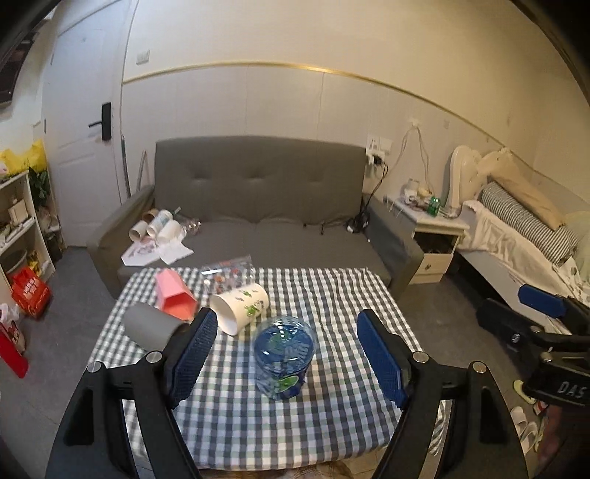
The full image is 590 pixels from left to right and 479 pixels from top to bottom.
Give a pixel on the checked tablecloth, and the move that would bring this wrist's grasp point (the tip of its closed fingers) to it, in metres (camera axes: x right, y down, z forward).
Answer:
(332, 295), offset (0.093, 0.052, 0.320)

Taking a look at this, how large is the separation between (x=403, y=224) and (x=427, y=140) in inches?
25.37

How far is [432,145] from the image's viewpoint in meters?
1.184

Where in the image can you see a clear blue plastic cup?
(284, 363)

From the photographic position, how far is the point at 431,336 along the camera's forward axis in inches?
37.86

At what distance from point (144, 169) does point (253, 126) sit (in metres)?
0.717

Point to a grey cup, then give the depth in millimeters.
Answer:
(153, 326), 268 millimeters

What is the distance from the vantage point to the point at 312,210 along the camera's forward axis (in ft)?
3.963

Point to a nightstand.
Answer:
(431,236)

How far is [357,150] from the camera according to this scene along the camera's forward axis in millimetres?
1122

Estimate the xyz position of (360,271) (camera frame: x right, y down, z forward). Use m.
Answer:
(0.180, 0.047, 0.533)

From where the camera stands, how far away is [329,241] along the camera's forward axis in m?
1.083

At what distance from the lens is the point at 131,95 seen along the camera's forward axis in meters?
0.866

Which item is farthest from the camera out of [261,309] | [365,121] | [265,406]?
[365,121]

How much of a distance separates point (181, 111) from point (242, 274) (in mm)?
1136

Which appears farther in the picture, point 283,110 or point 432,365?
point 283,110

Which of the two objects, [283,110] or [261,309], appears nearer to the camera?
[261,309]

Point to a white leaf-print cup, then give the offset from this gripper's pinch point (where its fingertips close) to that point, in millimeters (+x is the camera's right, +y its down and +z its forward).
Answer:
(242,304), offset (-69, 46, 211)

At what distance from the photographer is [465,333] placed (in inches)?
37.94

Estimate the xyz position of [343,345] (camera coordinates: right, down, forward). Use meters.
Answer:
(0.098, 0.158, 0.356)

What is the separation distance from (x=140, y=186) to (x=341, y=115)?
4.227ft

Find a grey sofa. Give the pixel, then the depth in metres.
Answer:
(258, 192), 1.155 metres

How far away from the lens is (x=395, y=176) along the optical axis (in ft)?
4.275
